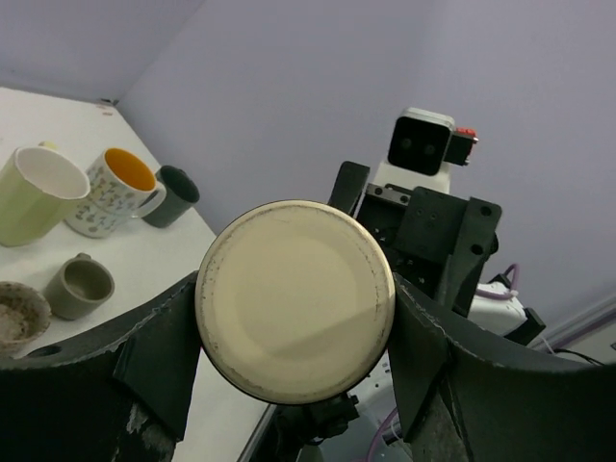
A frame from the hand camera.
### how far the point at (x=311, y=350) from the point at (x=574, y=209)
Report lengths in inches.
They're about 31.2 in apart.

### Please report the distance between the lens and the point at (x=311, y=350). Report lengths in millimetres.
The camera is 116 mm from the point at (x=311, y=350).

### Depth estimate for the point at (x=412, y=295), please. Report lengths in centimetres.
10.9 cm from the camera.

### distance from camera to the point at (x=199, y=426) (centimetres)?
Roughly 50.9 cm from the viewpoint.

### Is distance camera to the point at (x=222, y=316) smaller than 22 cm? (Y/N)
Y

